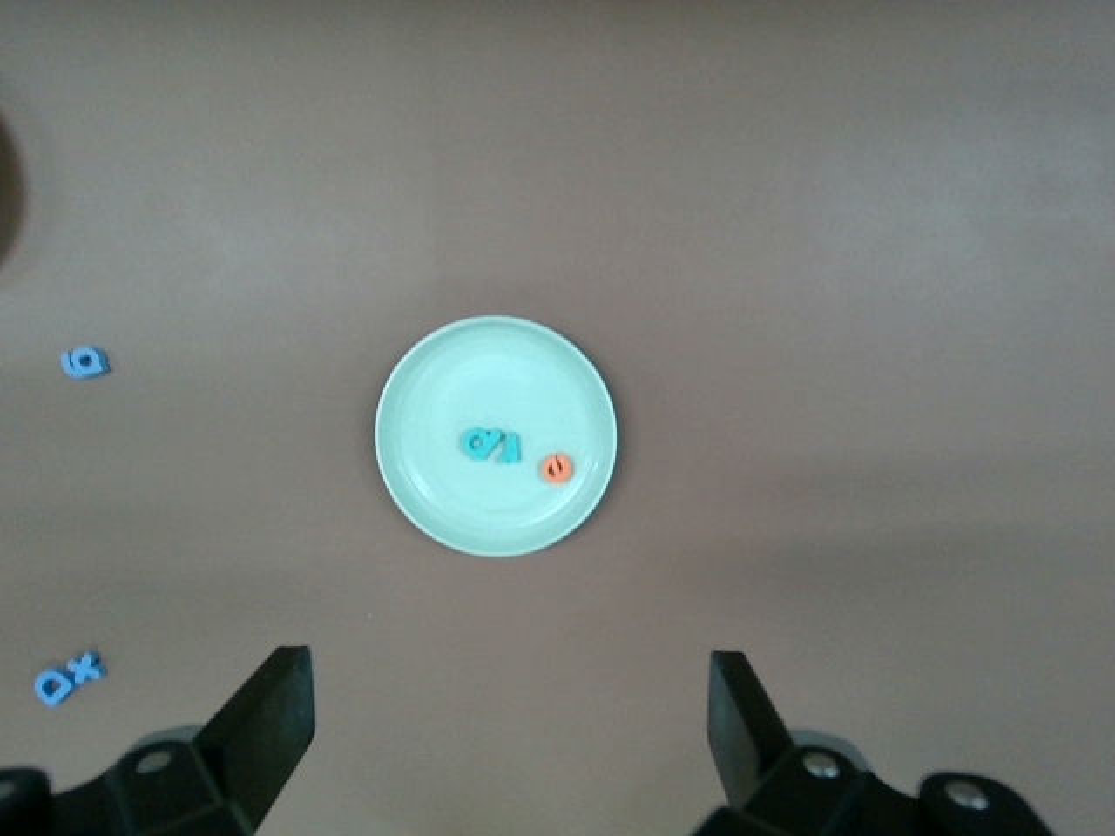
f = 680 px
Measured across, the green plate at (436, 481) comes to 20.0 cm.
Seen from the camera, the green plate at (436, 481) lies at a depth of 57.7 cm.
